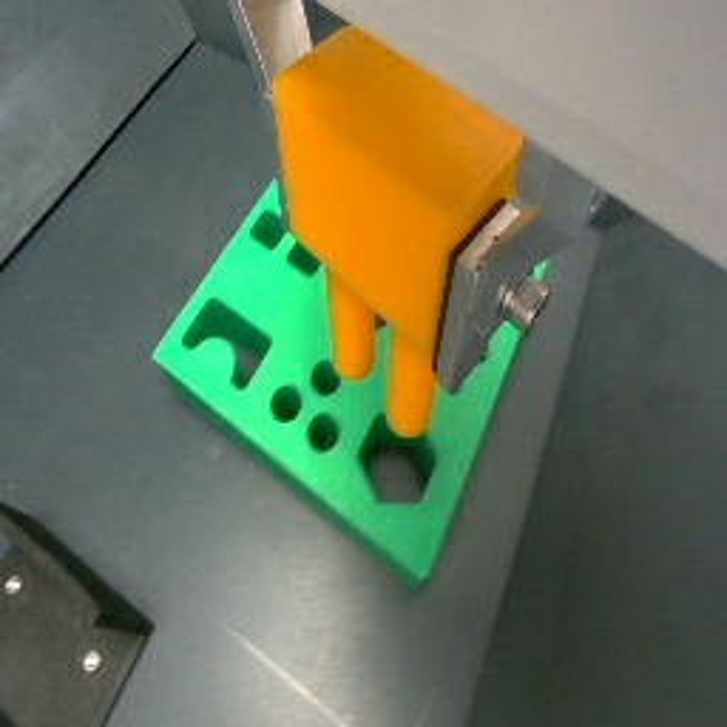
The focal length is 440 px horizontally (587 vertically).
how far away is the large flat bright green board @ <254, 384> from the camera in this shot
320 mm
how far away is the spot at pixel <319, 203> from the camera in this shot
143 mm
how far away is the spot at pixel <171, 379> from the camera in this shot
333 mm
